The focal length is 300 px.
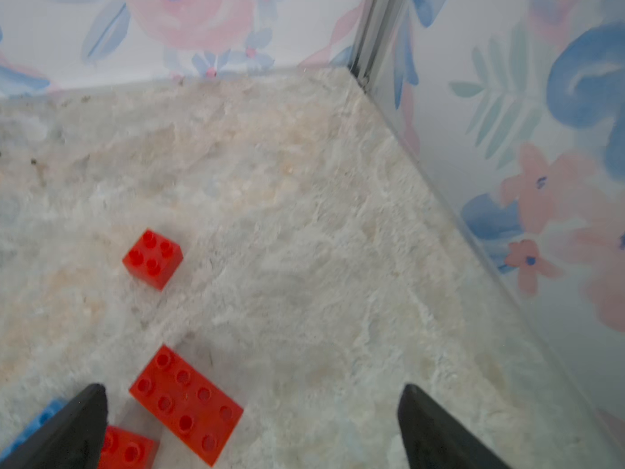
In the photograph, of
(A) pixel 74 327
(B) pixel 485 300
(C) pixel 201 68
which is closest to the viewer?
(A) pixel 74 327

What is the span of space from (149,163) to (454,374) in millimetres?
291

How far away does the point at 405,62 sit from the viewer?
0.37 metres

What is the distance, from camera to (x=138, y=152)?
266 mm

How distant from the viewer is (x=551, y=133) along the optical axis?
0.846ft

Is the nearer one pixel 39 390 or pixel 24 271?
pixel 39 390

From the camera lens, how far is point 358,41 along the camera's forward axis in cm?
42.1

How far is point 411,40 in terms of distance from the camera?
0.36m

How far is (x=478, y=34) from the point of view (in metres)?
0.30

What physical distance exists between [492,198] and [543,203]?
0.04 metres

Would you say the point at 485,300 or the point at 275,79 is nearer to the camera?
the point at 485,300

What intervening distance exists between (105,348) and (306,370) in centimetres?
13.4

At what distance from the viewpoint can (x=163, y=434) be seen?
6.58 inches

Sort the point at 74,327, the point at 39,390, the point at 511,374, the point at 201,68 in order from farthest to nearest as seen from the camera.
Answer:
the point at 201,68 > the point at 511,374 > the point at 74,327 > the point at 39,390

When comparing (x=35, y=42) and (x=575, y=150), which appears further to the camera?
(x=35, y=42)

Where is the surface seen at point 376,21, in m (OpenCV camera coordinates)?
(0.075, -0.247, 0.391)

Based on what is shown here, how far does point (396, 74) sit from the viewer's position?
0.38m

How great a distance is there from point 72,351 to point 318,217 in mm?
204

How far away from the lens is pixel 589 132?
23.8 cm

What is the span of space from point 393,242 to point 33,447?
250 millimetres

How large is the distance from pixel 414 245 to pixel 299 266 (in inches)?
3.98

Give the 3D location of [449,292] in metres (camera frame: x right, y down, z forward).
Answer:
(0.103, 0.042, 0.259)

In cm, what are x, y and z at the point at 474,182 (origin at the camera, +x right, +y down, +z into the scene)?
(14.7, -4.6, 31.4)
